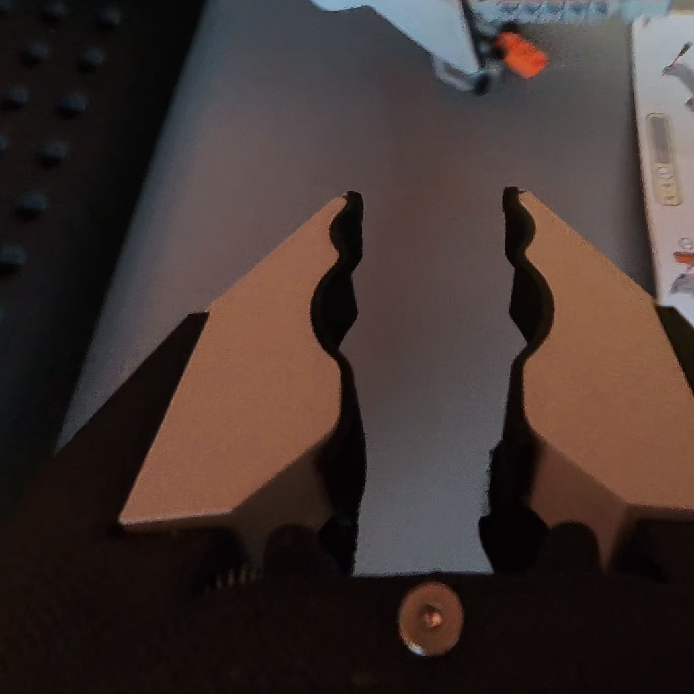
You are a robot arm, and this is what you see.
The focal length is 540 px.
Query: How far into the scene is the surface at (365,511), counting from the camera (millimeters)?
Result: Around 202 millimeters
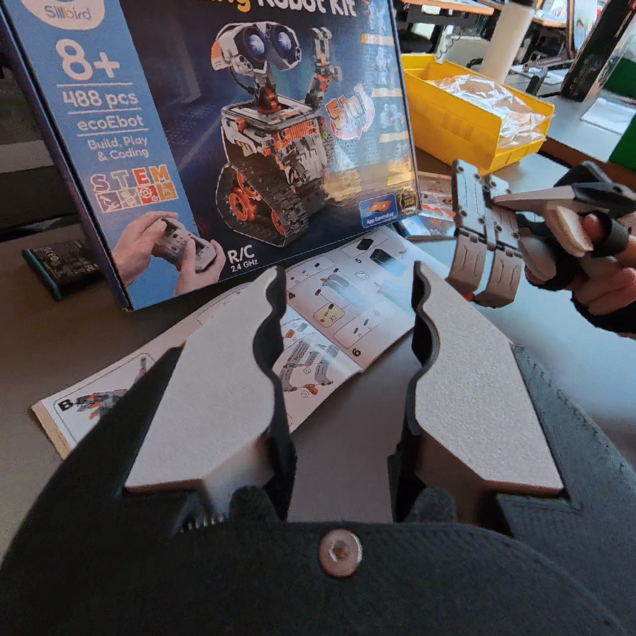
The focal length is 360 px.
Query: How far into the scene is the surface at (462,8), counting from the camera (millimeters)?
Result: Around 2246 millimeters
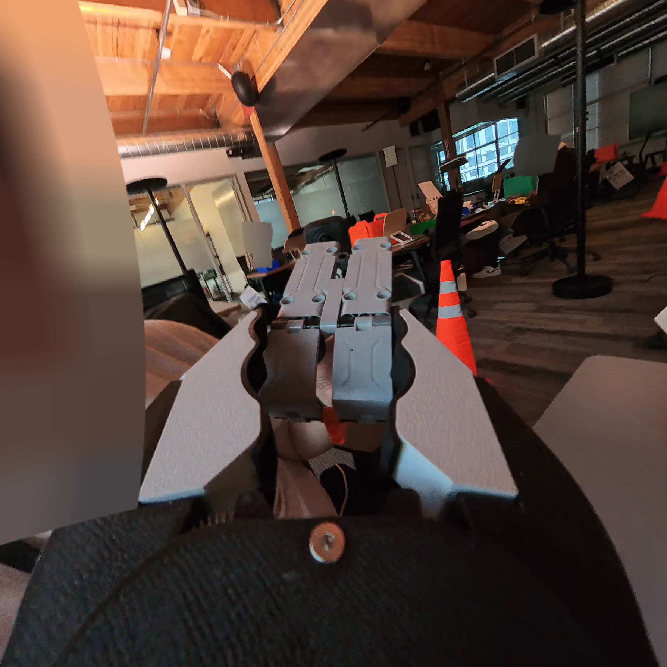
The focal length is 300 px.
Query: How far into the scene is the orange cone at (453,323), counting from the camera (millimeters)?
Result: Around 1507 millimeters
